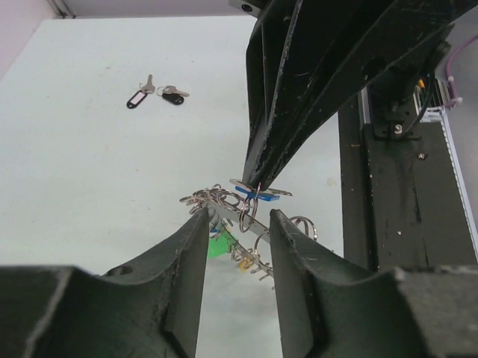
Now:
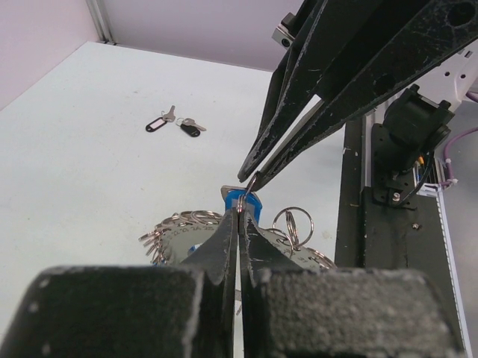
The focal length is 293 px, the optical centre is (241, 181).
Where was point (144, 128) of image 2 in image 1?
[125, 106]
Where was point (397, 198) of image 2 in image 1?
[400, 130]
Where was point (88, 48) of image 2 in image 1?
[46, 28]
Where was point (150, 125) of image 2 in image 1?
[131, 101]
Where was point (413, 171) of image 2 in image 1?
[414, 98]
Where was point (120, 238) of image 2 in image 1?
[126, 223]
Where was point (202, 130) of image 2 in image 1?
[185, 95]
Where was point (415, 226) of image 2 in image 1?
[421, 156]
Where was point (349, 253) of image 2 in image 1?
[356, 195]
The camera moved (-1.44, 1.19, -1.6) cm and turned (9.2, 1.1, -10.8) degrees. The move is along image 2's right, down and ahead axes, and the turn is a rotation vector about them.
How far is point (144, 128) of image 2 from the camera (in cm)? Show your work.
Same point in image 1: (125, 106)
Lens distortion: small
Without the rotation = (125, 106) rotated by (-9.2, -1.1, 10.8) degrees = (134, 134)
Parallax in x = 134 − 144 = -10 px
Pixels from centre = 134 − 241 = -107 px
Depth = (focal length × move right − pixels from centre × move ahead) / parallax = (293 × (-1.44) − (-107) × (-1.6)) / (-10) = (-421.92 − 171.2) / (-10) = -593.12 / (-10) = 59.3 cm
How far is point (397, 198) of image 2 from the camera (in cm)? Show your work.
Same point in image 1: (400, 130)
Lens distortion: small
Without the rotation = (400, 130) rotated by (-9.2, -1.1, 10.8) degrees = (394, 207)
Parallax in y = 207 − 198 = 9 px, too small to triangulate
Estimated depth ≈ 47.4 cm
